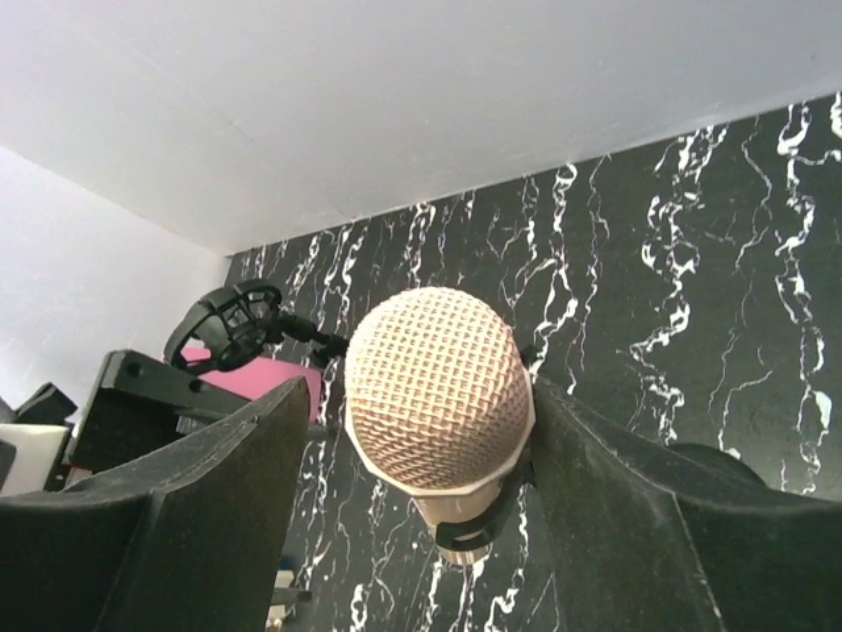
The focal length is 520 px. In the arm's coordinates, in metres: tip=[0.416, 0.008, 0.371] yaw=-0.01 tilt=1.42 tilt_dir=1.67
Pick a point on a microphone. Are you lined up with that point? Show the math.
Microphone: at (440, 411)
Where the gripper would land if lowered vertically: (699, 527)
Offset right in the picture ≈ 0.023 m, after correcting for the viewing angle (in raw pixels, the point is left of the landing spot)
Offset up in the picture ≈ -0.018 m, after correcting for the viewing angle (in raw pixels, the point is above the landing spot)
Picture right, in the arm's axes = (cos(yaw), sin(yaw)) = (cos(-0.01), sin(-0.01)) = (1.000, -0.010)
Picture up, in the arm's axes = (-sin(yaw), cos(yaw)) = (0.010, 1.000)
Move = offset right · picture right + offset up · picture up = 0.023 · (1.000, -0.010) + (-0.018) · (0.010, 1.000) = (0.023, -0.018) m
New position = tip + move = (0.416, 0.008) + (0.023, -0.018) = (0.439, -0.010) m
Distance to move = √(0.023² + (-0.018)²) = 0.029 m
Lined up (within 0.02 m)? 0.029 ≥ 0.02, so no
